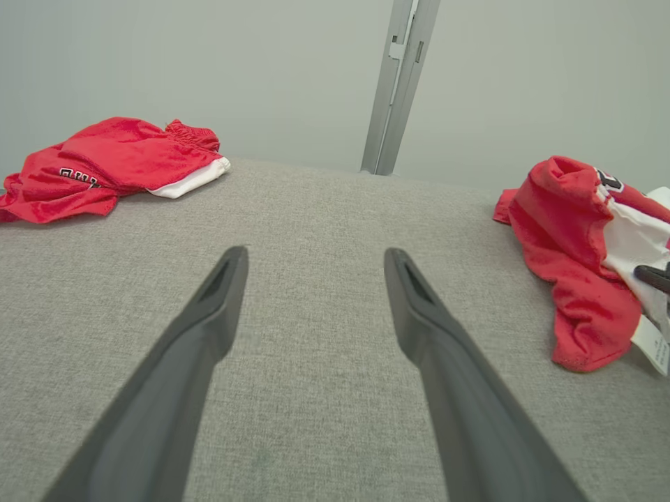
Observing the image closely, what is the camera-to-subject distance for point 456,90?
2.162 feet

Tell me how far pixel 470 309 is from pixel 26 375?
274mm

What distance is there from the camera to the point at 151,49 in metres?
0.60

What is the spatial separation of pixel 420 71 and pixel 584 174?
471mm

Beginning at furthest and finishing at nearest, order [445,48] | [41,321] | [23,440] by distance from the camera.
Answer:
[445,48]
[41,321]
[23,440]

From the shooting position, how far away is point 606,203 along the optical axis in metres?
0.26

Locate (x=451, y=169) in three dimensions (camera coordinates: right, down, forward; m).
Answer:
(0.252, -0.177, 0.755)

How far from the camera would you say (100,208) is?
0.28 meters

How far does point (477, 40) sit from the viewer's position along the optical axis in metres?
0.61

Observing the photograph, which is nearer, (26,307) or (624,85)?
(26,307)

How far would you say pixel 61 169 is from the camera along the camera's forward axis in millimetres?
275

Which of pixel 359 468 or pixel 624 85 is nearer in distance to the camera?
pixel 359 468

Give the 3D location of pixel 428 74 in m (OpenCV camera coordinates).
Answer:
(0.176, -0.332, 0.641)

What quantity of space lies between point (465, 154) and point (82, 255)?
0.71m

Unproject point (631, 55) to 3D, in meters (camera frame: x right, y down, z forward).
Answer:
(0.538, -0.354, 0.622)

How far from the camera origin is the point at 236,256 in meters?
0.10

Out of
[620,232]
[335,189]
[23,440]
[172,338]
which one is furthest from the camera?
[335,189]

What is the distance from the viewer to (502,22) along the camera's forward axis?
1.942ft

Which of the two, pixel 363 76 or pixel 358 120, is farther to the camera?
pixel 358 120

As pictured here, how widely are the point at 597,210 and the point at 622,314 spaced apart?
0.07 metres

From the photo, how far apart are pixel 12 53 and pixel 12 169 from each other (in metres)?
0.28

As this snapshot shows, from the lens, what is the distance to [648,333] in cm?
23.2

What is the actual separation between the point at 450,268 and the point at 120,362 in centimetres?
24.1
